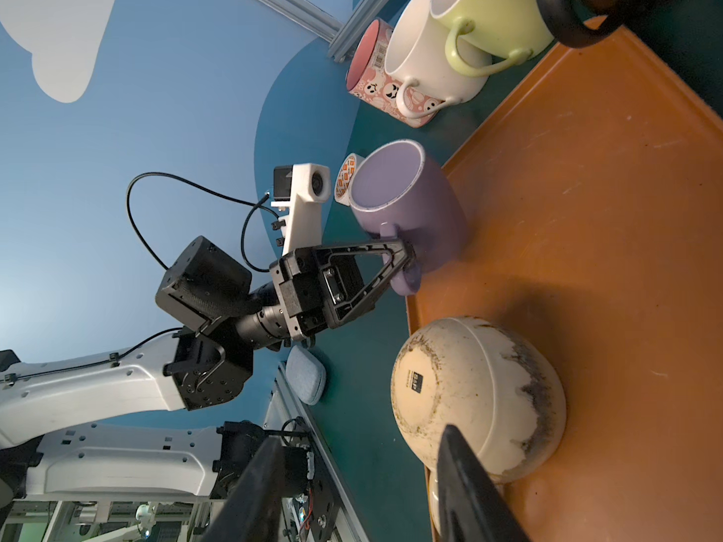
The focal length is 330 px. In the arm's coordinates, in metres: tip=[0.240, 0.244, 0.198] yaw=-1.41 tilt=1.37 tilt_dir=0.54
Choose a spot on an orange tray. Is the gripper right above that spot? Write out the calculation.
Orange tray: at (638, 254)
Going straight down, the gripper lands at: (666, 488)
Offset right in the image ~ 0.045 m, after correcting for the viewing angle (in raw pixels, the point is left of the landing spot)
Offset up in the image ~ 0.107 m
Image right, in the arm's axes = (cos(yaw), sin(yaw)) = (cos(-1.41), sin(-1.41)) = (0.160, -0.987)
Image up, in the arm's axes = (-sin(yaw), cos(yaw)) = (0.987, 0.160)
Move = offset right * image right + offset up * image up = 0.045 * (0.160, -0.987) + 0.107 * (0.987, 0.160) = (0.113, -0.027) m
Goal = tip + move = (0.240, 0.244) + (0.113, -0.027) = (0.353, 0.217) m
Distance to move = sqrt(0.113**2 + (-0.027)**2) = 0.116 m
Lined up (within 0.02 m)? 0.116 >= 0.02, so no
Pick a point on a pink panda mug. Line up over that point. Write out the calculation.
Pink panda mug: at (371, 85)
Going straight down, the gripper lands at: (666, 488)
Offset right in the image ~ -0.061 m
Offset up in the image ~ 0.402 m
Image right, in the arm's axes = (cos(yaw), sin(yaw)) = (cos(-1.41), sin(-1.41)) = (0.160, -0.987)
Image up, in the arm's axes = (-sin(yaw), cos(yaw)) = (0.987, 0.160)
Move = offset right * image right + offset up * image up = -0.061 * (0.160, -0.987) + 0.402 * (0.987, 0.160) = (0.387, 0.125) m
Goal = tip + move = (0.240, 0.244) + (0.387, 0.125) = (0.627, 0.369) m
Distance to move = sqrt(0.387**2 + 0.125**2) = 0.407 m
Lined up before the move (within 0.02 m)? 0.407 >= 0.02, so no
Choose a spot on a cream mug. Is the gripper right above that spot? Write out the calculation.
Cream mug: at (417, 62)
Going straight down, the gripper lands at: (666, 488)
Offset right in the image ~ 0.001 m
Offset up in the image ~ 0.344 m
Image right, in the arm's axes = (cos(yaw), sin(yaw)) = (cos(-1.41), sin(-1.41)) = (0.160, -0.987)
Image up, in the arm's axes = (-sin(yaw), cos(yaw)) = (0.987, 0.160)
Move = offset right * image right + offset up * image up = 0.001 * (0.160, -0.987) + 0.344 * (0.987, 0.160) = (0.340, 0.054) m
Goal = tip + move = (0.240, 0.244) + (0.340, 0.054) = (0.580, 0.298) m
Distance to move = sqrt(0.340**2 + 0.054**2) = 0.344 m
Lined up (within 0.02 m)? 0.344 >= 0.02, so no
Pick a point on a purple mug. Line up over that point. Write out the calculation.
Purple mug: at (404, 203)
Going straight down, the gripper lands at: (666, 488)
Offset right in the image ~ -0.037 m
Offset up in the image ~ 0.174 m
Image right, in the arm's axes = (cos(yaw), sin(yaw)) = (cos(-1.41), sin(-1.41)) = (0.160, -0.987)
Image up, in the arm's axes = (-sin(yaw), cos(yaw)) = (0.987, 0.160)
Move = offset right * image right + offset up * image up = -0.037 * (0.160, -0.987) + 0.174 * (0.987, 0.160) = (0.166, 0.064) m
Goal = tip + move = (0.240, 0.244) + (0.166, 0.064) = (0.406, 0.308) m
Distance to move = sqrt(0.166**2 + 0.064**2) = 0.178 m
Lined up before the move (within 0.02 m)? 0.178 >= 0.02, so no
